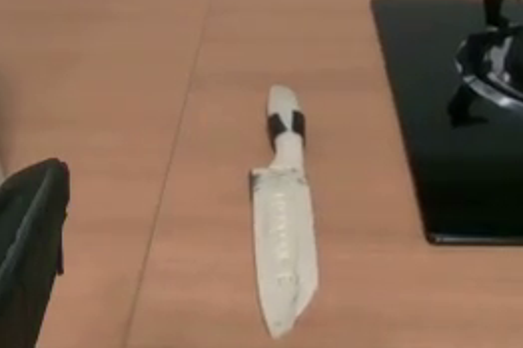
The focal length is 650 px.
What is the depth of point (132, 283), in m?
0.418
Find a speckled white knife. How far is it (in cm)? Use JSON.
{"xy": [284, 233], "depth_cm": 43.6}
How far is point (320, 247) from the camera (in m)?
0.441
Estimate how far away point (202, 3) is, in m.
0.772
